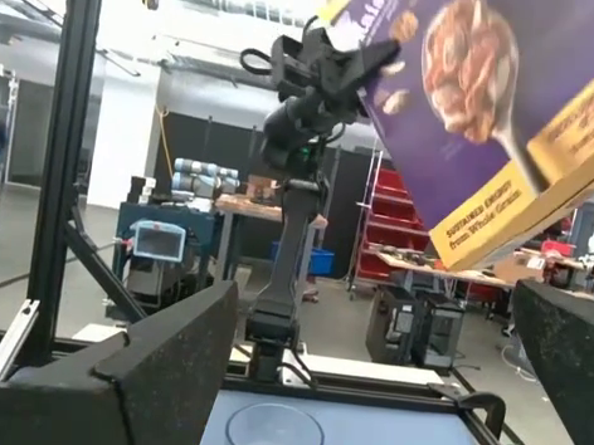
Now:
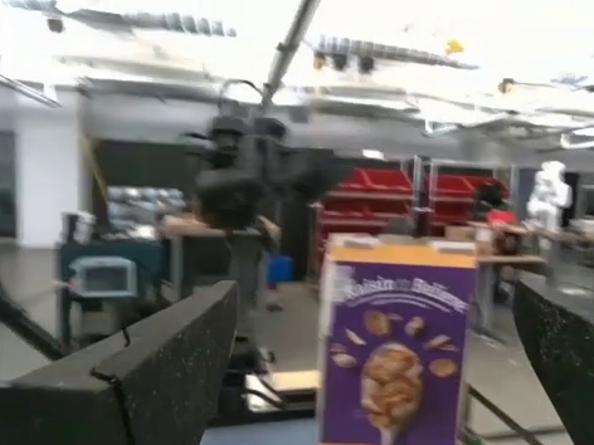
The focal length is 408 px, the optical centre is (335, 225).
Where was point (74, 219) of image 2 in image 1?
[142, 183]
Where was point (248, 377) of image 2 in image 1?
[286, 351]
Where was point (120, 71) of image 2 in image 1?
[201, 51]
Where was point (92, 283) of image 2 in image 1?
[146, 244]
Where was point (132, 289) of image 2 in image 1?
[181, 257]
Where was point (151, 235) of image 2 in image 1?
[206, 208]
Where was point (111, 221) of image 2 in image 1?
[173, 191]
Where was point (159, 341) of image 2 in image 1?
on the gripper
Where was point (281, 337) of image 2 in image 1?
[312, 329]
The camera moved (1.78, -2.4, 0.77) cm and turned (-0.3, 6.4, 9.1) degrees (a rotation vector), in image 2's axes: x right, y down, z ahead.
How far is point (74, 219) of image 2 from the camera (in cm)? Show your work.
Same point in image 1: (142, 183)
Lens distortion: small
With the camera's turn undone = (142, 183) rotated by (0.3, -6.4, -9.1) degrees = (78, 215)
Shift in x = 78 - 74 = 4 px, too small to triangulate
Depth ≈ 260.9 cm
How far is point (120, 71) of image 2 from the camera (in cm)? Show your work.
Same point in image 1: (201, 51)
Lens distortion: small
With the camera's turn undone = (201, 51) rotated by (0.3, -6.4, -9.1) degrees = (120, 68)
Shift in y = 68 - 71 = -3 px, too small to triangulate
Depth ≈ 443.3 cm
